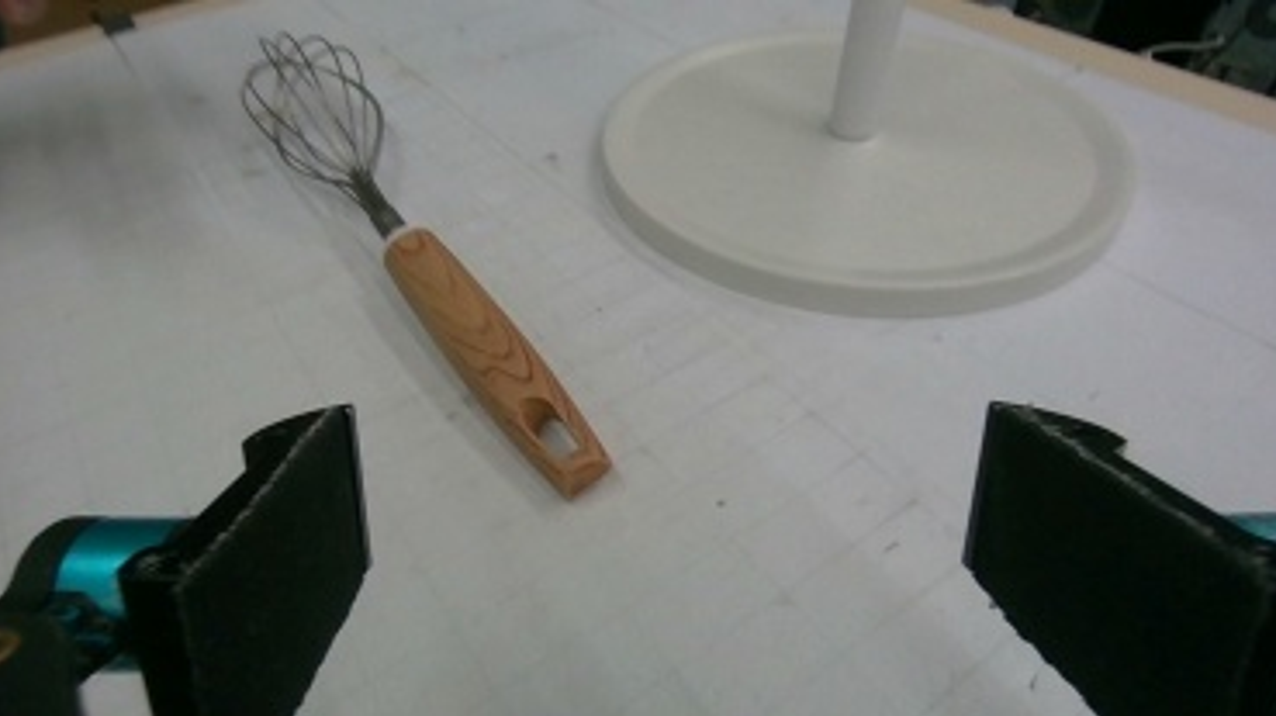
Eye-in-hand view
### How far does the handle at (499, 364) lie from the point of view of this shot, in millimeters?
Estimated at 222 mm.

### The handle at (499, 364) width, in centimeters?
Just about 2.2 cm.

